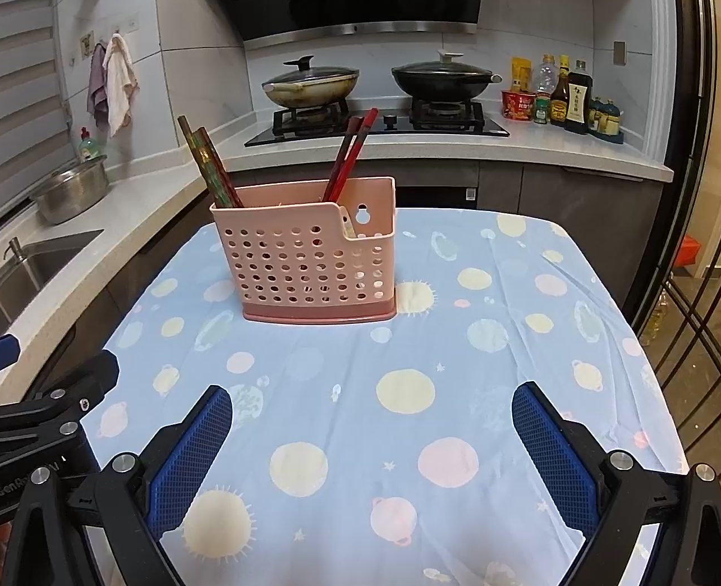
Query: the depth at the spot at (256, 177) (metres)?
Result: The camera is 0.873 m from the spot at (256, 177).
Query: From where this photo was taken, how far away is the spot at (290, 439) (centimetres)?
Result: The spot at (290, 439) sits about 27.8 cm away.
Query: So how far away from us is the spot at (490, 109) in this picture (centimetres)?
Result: Somewhere near 116.1 cm.
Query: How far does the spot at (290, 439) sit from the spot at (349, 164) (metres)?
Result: It comes to 0.264 m.
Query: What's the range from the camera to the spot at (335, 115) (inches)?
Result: It's about 38.0 in away.
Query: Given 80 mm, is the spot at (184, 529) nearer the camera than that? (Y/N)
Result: N.
